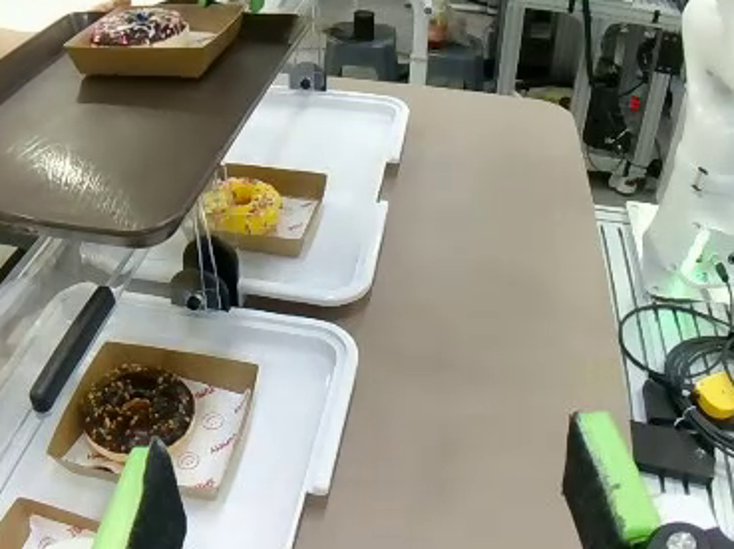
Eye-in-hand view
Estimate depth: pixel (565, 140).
39.9 in
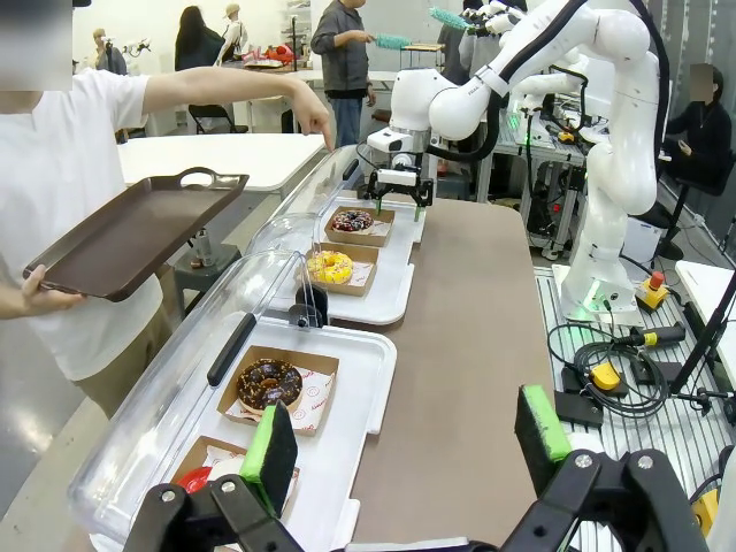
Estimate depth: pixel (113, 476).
11.5 in
